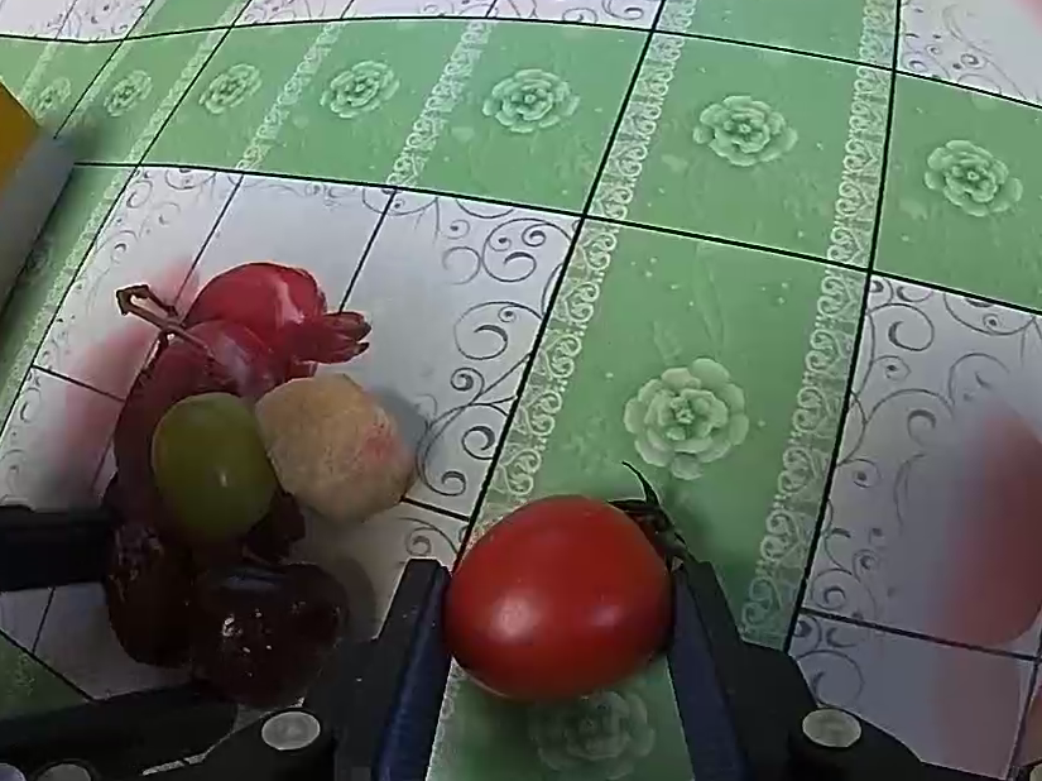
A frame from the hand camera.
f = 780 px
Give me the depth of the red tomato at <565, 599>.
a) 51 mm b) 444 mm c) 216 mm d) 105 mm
d
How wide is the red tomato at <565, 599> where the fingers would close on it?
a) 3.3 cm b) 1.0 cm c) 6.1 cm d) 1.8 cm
a
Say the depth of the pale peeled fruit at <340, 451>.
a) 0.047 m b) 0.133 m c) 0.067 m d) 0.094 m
b
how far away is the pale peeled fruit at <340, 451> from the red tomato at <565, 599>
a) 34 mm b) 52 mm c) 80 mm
b
